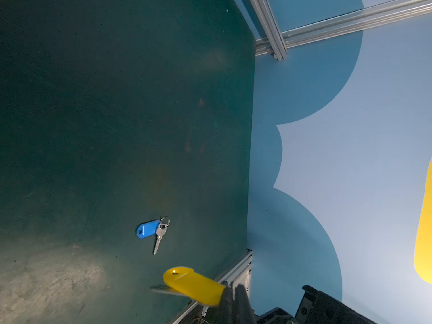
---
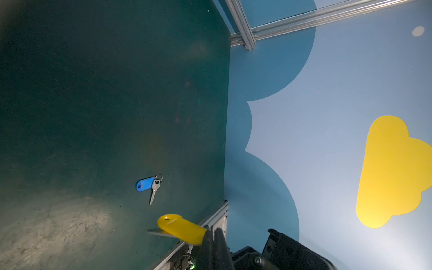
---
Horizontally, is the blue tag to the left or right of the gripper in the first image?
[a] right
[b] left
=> [b] left
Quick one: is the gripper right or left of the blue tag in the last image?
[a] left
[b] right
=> [b] right
